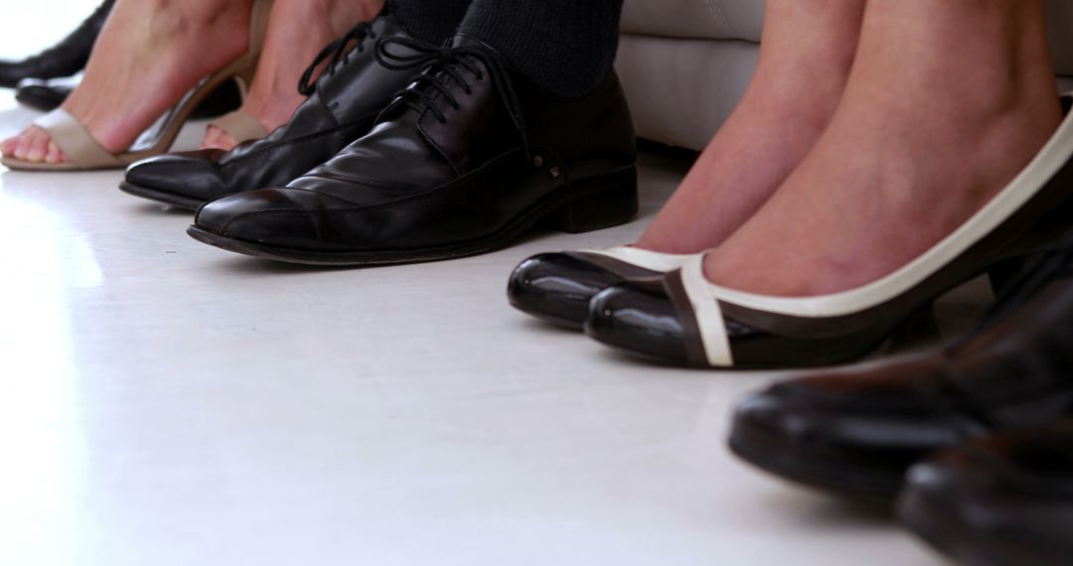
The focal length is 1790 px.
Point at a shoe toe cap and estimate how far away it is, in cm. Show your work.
Pixel: (558, 287)
Edges: (507, 290), (620, 280)
Apparent span = sqrt((620 - 507)^2 + (290 - 280)^2) = 113 px
Real span: about 5.9 cm
Depth = focal length * real span / apparent span = 1790 * 5.9 / 113 = 93.5 cm
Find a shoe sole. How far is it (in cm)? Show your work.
Pixel: (547, 212)
Edges: (193, 237), (638, 202)
Apparent span = sqrt((638 - 193)^2 + (237 - 202)^2) = 446 px
Real span: about 29.4 cm
Depth = focal length * real span / apparent span = 1790 * 29.4 / 446 = 118.0 cm
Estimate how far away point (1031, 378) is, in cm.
70.9
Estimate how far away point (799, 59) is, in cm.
94.3
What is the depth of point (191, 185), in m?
1.256
